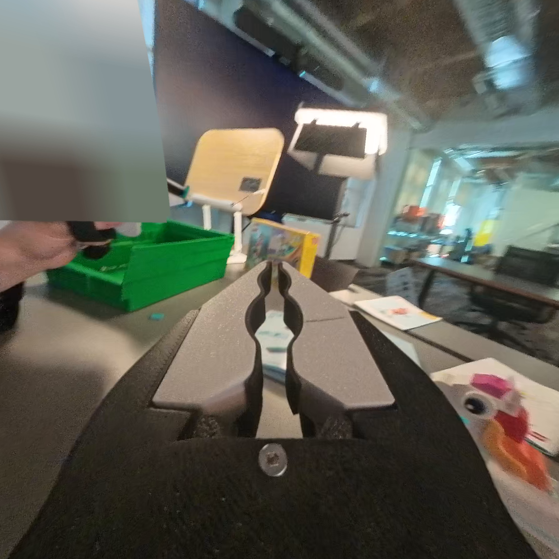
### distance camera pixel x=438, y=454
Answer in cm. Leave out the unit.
5.4

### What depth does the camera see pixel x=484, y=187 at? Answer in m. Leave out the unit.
5.044

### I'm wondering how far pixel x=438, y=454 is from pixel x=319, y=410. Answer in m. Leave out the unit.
0.028

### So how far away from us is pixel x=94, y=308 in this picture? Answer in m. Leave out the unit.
0.360

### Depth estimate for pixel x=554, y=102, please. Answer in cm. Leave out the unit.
351.2

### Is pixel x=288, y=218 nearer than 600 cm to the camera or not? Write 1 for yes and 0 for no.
1

